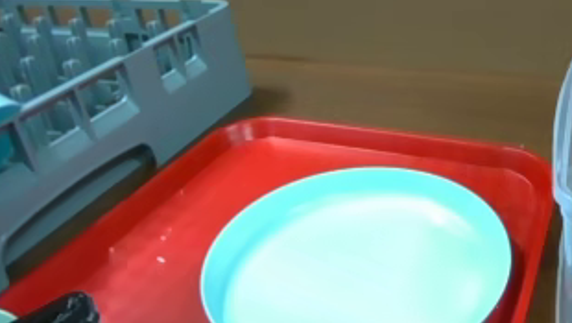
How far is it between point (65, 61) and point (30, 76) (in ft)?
0.12

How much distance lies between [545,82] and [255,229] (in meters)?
0.34

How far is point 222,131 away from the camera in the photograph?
0.55m

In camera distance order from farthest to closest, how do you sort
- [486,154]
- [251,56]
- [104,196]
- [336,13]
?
1. [251,56]
2. [336,13]
3. [104,196]
4. [486,154]

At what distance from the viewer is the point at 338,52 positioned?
2.258 feet

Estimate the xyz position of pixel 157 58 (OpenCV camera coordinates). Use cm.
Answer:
(-11.2, -9.4, 55.6)

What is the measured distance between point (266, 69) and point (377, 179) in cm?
31.0

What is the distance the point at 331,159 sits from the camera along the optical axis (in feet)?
1.65

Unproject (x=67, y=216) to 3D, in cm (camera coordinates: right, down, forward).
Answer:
(-16.0, 4.0, 48.6)

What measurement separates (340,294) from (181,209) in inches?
6.47

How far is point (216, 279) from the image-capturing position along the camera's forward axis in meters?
0.38

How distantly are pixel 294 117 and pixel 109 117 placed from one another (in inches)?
6.76

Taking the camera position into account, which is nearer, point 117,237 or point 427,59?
point 117,237

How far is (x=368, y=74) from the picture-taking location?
0.65 meters

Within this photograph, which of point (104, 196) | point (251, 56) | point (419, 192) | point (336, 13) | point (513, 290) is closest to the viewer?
point (513, 290)

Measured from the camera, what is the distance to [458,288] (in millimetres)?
346

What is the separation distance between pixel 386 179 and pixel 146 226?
17.8cm

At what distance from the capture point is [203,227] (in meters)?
0.45

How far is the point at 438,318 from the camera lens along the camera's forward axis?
0.33 metres

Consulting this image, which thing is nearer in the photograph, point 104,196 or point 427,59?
point 104,196

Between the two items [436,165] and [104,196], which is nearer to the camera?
[436,165]

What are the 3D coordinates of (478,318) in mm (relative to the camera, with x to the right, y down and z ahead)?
(101, 82, 309)

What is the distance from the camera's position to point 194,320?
37.3 cm
